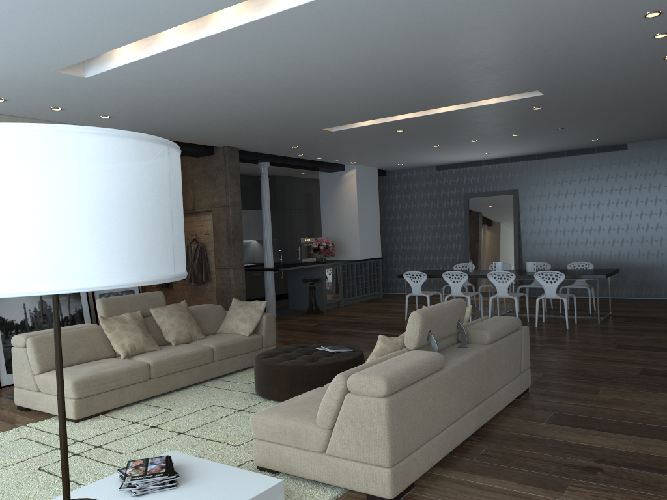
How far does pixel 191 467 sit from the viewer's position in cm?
328

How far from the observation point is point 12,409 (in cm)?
532

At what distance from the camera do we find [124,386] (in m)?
5.12

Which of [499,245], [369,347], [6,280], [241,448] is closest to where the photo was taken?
[6,280]

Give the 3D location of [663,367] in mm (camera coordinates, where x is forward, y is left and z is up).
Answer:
(5768, -3295, -1174)

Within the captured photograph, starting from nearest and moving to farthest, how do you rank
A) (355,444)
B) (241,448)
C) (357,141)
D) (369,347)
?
(355,444) → (241,448) → (369,347) → (357,141)

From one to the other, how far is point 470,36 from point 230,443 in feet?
11.8

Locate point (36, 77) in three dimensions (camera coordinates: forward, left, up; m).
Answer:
(5.14, 2.64, 1.54)

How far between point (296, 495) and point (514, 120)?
656 centimetres

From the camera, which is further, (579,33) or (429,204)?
(429,204)

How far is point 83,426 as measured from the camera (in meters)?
4.65

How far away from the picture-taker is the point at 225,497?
9.41ft

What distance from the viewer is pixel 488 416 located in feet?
13.9

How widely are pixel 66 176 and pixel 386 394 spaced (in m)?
2.20

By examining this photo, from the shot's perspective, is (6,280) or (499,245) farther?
(499,245)

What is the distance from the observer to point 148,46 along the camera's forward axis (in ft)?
15.4

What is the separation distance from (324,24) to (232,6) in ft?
2.19

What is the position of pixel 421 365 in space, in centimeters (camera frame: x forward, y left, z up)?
(339, -51, -68)

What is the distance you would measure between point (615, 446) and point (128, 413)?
12.4ft

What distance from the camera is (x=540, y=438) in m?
3.98

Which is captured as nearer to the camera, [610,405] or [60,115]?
[610,405]

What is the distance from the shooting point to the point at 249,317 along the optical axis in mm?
6636

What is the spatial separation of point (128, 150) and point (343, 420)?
2249 mm
